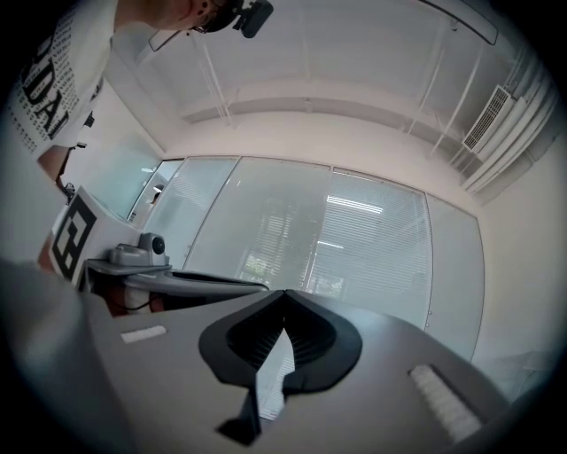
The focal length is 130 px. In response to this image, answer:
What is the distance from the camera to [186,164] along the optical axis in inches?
70.19

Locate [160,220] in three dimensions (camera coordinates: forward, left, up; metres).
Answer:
(1.480, 1.729, 0.056)

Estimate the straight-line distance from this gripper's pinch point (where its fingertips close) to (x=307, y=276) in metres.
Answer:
1.002

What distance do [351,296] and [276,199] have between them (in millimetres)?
1088

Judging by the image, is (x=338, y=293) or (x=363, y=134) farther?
(x=363, y=134)

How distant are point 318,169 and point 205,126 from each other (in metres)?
2.542

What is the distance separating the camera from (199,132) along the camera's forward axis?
2064mm

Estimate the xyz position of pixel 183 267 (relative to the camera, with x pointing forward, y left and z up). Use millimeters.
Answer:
(1195, 1071, -460)

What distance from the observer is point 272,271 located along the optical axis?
1070mm

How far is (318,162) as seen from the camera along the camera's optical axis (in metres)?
1.389

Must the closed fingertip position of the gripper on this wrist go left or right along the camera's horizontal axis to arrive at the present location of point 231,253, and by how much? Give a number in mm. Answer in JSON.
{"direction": "left", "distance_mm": 479}

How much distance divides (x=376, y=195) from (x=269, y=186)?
3.597 ft

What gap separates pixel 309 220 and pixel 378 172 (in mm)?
994

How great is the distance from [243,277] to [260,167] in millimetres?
1212

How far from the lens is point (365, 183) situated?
1.233 meters

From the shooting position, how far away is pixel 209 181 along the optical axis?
1545mm

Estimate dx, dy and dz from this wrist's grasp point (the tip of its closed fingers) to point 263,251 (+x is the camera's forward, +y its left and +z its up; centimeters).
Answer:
(103.4, 17.2, -18.3)

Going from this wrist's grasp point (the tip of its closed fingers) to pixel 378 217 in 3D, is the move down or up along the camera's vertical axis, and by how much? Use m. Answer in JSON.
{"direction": "up", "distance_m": 0.115}

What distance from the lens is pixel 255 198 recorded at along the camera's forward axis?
1.346 metres

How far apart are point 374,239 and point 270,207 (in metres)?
0.995

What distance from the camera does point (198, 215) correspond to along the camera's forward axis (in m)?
1.392

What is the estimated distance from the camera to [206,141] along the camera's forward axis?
6.174 ft

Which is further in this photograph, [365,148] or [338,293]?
[365,148]

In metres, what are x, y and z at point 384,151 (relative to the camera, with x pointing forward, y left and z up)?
(1.354, -1.300, 0.944)
